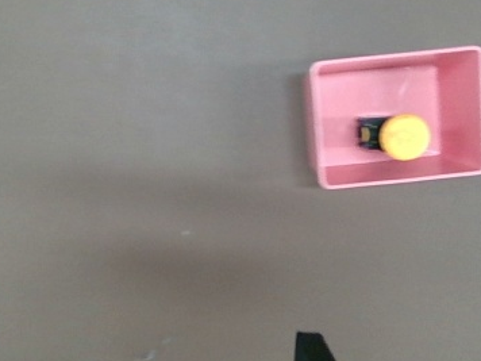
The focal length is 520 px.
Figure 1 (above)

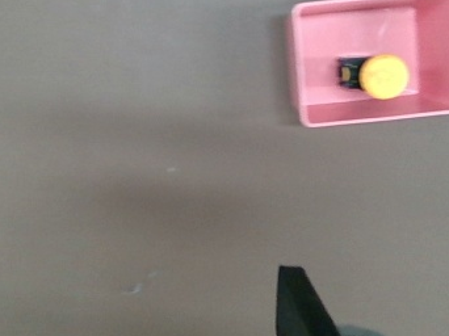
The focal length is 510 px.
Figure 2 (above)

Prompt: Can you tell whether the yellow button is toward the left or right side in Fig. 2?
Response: Right.

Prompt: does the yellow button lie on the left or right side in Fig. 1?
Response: Right.

